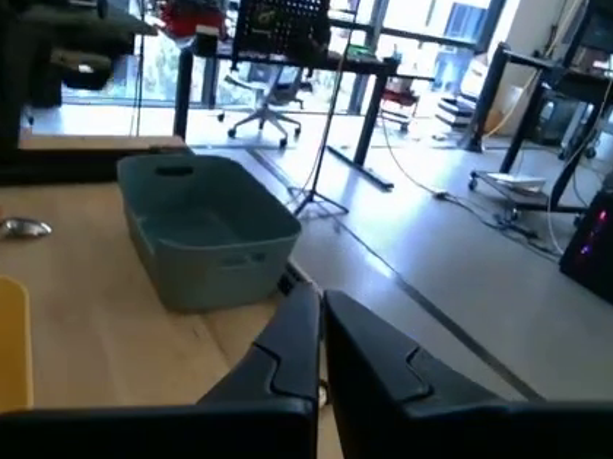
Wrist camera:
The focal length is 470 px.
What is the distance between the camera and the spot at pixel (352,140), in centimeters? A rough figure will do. 377 centimeters.
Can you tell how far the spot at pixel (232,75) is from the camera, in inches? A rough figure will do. 131 inches.
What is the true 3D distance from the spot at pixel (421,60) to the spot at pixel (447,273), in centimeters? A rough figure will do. 305 centimeters.
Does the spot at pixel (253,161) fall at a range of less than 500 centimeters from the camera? Yes.
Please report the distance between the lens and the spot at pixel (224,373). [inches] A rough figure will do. 15 inches.
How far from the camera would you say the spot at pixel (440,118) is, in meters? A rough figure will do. 4.91 meters.
